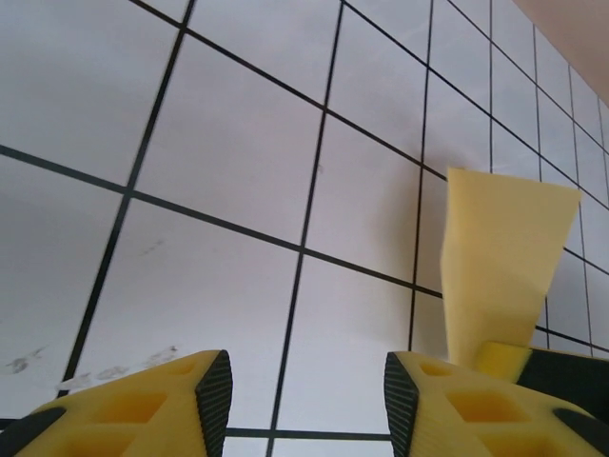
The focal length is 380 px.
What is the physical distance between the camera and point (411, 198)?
290mm

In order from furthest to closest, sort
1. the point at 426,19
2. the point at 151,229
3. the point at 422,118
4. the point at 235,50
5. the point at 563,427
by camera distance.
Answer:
the point at 426,19, the point at 422,118, the point at 235,50, the point at 151,229, the point at 563,427

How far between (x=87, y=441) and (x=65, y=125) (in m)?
0.15

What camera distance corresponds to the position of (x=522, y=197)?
0.744 ft

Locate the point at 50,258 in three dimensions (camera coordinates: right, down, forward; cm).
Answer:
(-10.4, 1.1, 15.4)

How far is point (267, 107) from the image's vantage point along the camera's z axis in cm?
23.0

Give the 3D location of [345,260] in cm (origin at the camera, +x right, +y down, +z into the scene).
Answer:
(2.8, 1.9, 24.2)

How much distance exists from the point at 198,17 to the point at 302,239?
141 mm

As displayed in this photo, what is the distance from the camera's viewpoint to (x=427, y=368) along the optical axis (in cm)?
8.1

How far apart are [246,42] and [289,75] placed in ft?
0.11

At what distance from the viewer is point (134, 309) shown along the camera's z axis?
0.17 metres

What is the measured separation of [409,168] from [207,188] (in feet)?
0.55

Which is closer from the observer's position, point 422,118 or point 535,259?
point 535,259

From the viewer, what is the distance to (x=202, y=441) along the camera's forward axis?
0.243 feet

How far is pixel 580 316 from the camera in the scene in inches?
16.55

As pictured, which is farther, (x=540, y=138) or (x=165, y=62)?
(x=540, y=138)

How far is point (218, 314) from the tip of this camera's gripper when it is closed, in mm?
106

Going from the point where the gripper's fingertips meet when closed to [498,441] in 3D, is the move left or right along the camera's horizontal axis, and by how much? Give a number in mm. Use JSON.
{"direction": "right", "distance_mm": 28}

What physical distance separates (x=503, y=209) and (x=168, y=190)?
19.5cm

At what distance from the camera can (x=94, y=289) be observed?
0.16 metres

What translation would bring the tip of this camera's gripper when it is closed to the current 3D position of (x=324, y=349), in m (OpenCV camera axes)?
(0.011, 0.036, 0.127)

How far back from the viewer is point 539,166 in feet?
1.41

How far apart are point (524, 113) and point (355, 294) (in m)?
0.34

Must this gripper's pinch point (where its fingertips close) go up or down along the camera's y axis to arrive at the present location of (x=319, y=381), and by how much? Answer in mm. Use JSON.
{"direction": "down", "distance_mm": 52}

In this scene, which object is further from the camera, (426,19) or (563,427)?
(426,19)

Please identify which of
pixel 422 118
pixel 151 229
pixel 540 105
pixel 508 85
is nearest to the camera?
pixel 151 229

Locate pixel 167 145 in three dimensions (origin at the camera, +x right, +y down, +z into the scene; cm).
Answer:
(-6.8, -4.3, 19.1)
